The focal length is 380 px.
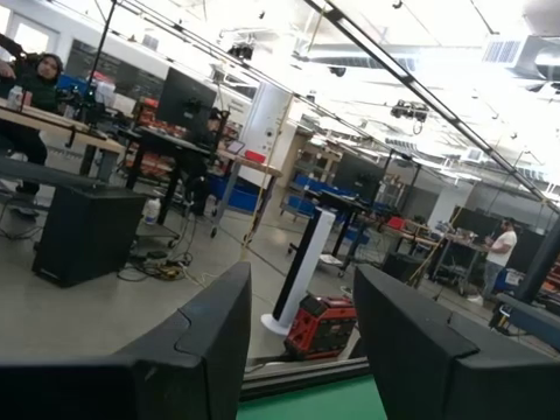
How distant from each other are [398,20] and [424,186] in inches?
82.33

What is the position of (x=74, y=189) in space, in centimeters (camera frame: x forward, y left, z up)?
(186.2, 103.6, 10.2)

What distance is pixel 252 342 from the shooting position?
2074 mm

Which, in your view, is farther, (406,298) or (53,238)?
(53,238)

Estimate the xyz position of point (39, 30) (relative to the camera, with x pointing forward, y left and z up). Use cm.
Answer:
(377.5, 246.8, 183.3)

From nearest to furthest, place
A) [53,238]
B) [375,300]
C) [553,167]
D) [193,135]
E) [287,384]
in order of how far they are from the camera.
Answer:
[375,300]
[287,384]
[53,238]
[193,135]
[553,167]

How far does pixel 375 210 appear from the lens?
3.82 meters

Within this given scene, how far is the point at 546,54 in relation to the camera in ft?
9.42

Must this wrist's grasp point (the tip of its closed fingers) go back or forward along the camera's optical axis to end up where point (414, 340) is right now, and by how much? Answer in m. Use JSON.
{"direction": "back", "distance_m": 0.038}

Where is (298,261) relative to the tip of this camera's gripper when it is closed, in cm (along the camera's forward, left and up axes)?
(216.9, -9.9, -29.2)

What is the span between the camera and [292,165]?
511.8 centimetres

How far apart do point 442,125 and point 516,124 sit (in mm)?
784

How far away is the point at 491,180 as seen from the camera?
459.3 cm

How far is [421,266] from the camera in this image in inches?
135.47

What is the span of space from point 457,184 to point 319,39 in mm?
2433

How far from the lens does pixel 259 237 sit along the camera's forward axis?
13.892 feet

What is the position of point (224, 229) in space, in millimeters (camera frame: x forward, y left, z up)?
(4075, 602, -209)

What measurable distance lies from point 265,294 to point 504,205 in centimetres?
336.2

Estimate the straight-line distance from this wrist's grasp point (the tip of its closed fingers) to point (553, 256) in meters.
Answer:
1.13

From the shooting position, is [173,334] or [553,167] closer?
[173,334]

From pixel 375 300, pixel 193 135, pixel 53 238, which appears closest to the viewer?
pixel 375 300

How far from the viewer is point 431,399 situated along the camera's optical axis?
66 millimetres

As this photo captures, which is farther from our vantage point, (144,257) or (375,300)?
(144,257)

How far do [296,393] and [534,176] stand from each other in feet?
16.26

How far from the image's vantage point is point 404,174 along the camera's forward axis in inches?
192.27

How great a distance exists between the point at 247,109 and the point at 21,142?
2.87 meters

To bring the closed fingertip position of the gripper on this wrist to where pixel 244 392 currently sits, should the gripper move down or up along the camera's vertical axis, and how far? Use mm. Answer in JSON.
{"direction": "down", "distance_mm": 179}
